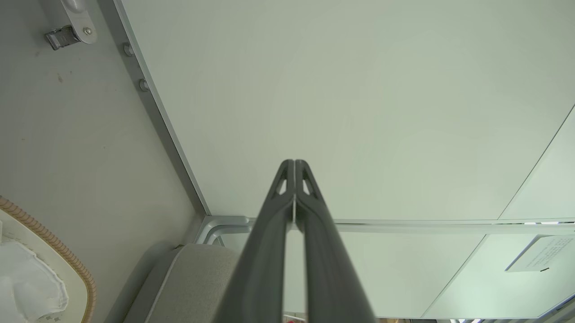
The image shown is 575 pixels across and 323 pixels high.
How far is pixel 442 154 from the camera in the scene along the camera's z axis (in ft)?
2.044

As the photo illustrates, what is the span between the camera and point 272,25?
481 mm

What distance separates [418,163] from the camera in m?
0.651

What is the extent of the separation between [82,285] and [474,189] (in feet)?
3.296

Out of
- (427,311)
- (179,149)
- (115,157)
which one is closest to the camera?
(115,157)

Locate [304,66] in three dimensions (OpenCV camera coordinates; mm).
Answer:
(40, -212, 525)

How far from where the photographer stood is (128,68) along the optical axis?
0.590m

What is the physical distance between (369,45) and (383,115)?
0.183 meters

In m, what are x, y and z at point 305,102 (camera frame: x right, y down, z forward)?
(0.047, -0.138, 0.580)

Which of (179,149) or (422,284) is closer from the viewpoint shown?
(179,149)

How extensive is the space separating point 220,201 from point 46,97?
22.86 inches

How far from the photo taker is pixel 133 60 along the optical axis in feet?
1.991

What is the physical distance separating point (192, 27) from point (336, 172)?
1.840 feet

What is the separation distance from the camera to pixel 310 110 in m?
0.592

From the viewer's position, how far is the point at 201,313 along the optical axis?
0.507m

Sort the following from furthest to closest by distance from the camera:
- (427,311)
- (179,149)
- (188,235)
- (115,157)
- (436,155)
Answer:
(427,311)
(188,235)
(179,149)
(436,155)
(115,157)

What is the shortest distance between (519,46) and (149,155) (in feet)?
3.252

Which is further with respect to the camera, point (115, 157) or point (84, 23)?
point (115, 157)

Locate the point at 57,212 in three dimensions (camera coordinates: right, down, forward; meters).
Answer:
(-0.464, 0.117, 0.412)

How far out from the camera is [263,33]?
19.33 inches

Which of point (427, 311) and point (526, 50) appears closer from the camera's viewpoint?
point (526, 50)

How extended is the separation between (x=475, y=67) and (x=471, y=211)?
1.772ft

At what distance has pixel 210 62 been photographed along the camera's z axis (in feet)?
1.764
